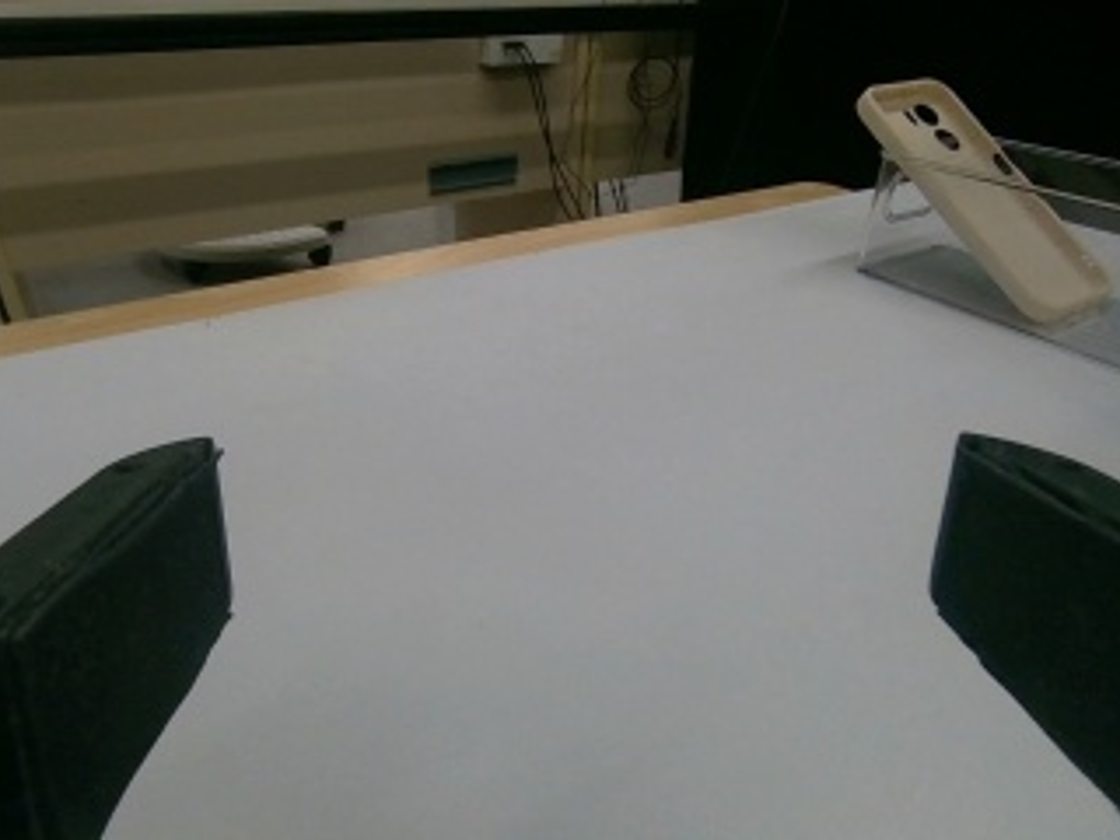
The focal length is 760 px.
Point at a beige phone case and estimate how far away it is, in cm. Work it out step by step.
Pixel: (1013, 236)
Opposite edges: (886, 84), (1079, 310)
Size in pixels = sqrt((1079 - 886)^2 + (310 - 84)^2) = 297 px
Real size: about 17.1 cm
Depth = focal length * real size / size in pixels = 760 * 17.1 / 297 = 43.8 cm
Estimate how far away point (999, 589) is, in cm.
8.5
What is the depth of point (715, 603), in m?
0.229
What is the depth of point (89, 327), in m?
0.438
